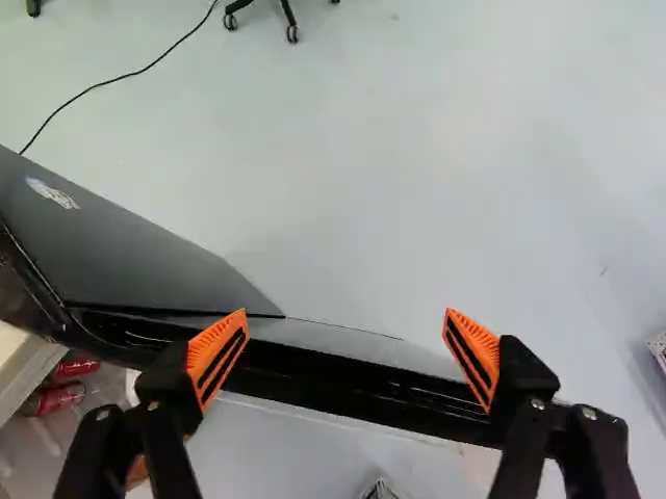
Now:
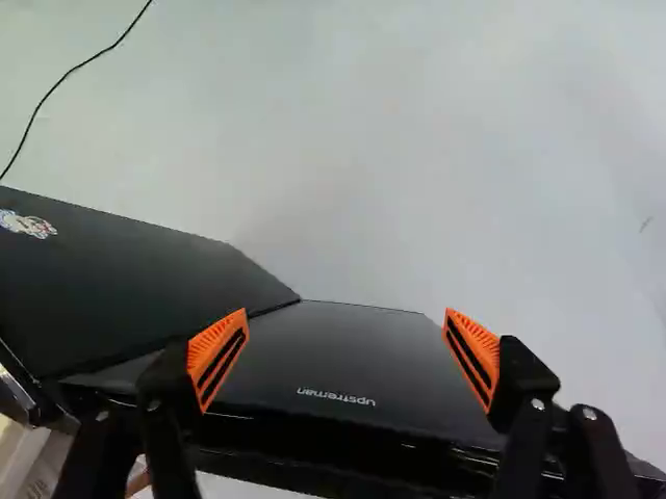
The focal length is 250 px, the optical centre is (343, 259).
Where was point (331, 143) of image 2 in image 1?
[327, 177]
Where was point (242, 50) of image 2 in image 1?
[258, 93]
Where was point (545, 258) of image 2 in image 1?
[514, 294]
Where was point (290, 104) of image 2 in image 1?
[295, 141]
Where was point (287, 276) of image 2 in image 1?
[273, 293]
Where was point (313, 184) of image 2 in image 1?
[308, 210]
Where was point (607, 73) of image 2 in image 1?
[563, 144]
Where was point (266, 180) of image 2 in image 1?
[264, 202]
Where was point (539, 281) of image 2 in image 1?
[509, 315]
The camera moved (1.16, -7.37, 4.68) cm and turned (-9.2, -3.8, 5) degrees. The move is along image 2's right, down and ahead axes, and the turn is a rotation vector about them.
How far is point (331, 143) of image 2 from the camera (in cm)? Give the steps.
Same point in image 1: (327, 177)
Lens distortion: small
Corrected for the turn = (327, 177) rotated by (9.2, 3.8, -5) degrees = (334, 131)
Disparity in y = 131 - 143 = -12 px
Pixels from centre = 131 - 259 = -128 px
Depth = (focal length × move down - pixels from centre × move ahead) / disparity = (250 × (-7.37) - (-128) × 4.68) / (-12) = (-1842.5 - (-599.04)) / (-12) = -1243.46 / (-12) = 103.6 cm
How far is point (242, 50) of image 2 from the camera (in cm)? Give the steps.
Same point in image 1: (258, 93)
Lens distortion: small
Corrected for the turn = (258, 93) rotated by (9.2, 3.8, -5) degrees = (249, 42)
Disparity in y = 42 - 50 = -8 px, too small to triangulate
Depth ≈ 111.2 cm
